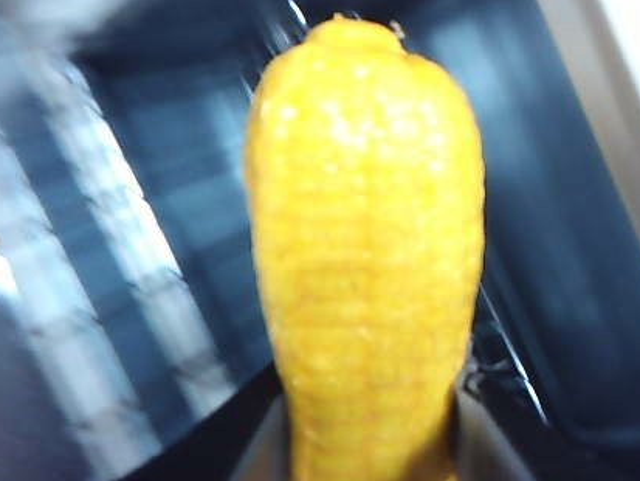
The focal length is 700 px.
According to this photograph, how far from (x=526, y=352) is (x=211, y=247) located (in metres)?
0.191

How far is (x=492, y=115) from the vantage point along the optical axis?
319mm

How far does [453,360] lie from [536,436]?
19 millimetres

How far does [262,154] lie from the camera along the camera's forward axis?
0.103 metres

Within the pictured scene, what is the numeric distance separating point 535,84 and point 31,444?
9.38 inches

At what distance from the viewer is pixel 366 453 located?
0.363 ft

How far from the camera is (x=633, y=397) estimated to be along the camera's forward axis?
0.328 m

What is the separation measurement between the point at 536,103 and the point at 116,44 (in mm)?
181

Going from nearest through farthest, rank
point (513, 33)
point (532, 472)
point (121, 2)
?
point (532, 472) < point (121, 2) < point (513, 33)

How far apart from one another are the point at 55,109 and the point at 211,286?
0.078 m

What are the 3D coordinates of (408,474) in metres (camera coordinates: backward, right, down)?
(-0.112, 0.014, 0.038)

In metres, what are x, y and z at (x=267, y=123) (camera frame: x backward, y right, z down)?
(-0.102, -0.008, -0.017)

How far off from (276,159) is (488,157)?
0.245 m

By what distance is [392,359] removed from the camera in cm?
10.6

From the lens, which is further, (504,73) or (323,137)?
(504,73)

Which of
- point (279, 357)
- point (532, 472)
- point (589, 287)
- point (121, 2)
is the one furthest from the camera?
point (589, 287)

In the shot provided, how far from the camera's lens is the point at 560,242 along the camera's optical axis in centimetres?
32.5

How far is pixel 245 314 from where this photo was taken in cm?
25.4

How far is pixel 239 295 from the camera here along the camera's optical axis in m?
0.254

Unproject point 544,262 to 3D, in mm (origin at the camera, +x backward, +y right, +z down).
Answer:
(-335, 110, 11)

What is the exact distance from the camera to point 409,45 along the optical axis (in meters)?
0.328

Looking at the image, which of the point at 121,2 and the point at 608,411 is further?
the point at 608,411

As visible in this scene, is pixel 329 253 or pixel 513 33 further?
pixel 513 33
